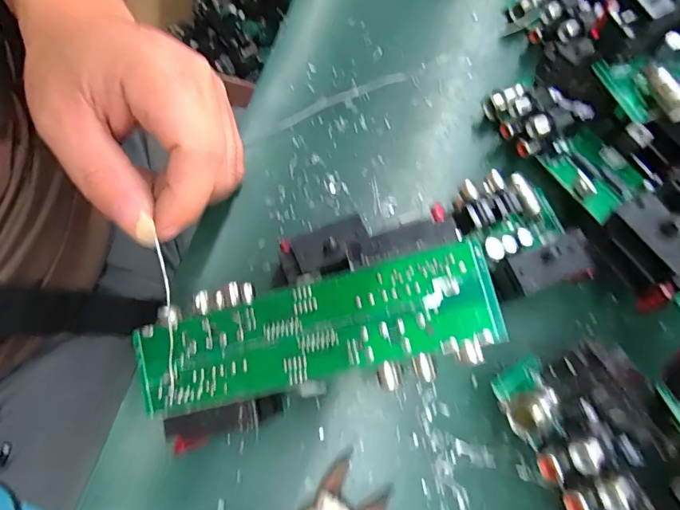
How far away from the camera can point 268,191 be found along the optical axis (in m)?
0.24

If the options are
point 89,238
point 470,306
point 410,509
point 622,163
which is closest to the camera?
point 470,306

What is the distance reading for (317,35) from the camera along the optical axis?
0.27m

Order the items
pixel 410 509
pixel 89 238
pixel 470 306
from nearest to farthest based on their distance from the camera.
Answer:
pixel 470 306 < pixel 410 509 < pixel 89 238

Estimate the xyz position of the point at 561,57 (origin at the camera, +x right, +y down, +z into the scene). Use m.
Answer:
(0.113, -0.101, 0.226)

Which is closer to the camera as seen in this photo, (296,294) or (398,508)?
(296,294)

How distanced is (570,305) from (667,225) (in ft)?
0.20

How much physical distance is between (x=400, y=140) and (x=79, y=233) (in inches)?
9.84

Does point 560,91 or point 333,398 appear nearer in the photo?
point 333,398

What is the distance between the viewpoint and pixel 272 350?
174 millimetres

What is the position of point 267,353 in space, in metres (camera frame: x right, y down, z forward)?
(-0.028, 0.039, 0.174)

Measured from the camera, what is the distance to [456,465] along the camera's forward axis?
0.20m

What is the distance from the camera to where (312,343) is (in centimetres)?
17.0

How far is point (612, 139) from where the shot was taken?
0.23m

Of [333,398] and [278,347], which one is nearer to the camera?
[278,347]

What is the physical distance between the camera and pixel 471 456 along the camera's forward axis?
0.667 ft

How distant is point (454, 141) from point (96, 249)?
27.8cm

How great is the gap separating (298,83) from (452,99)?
0.09 meters

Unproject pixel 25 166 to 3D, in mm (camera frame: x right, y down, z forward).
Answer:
(-216, -61, 305)

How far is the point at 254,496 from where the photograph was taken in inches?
7.89

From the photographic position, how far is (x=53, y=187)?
12.53 inches

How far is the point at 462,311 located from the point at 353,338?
41 mm

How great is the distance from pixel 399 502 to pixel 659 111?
0.695ft
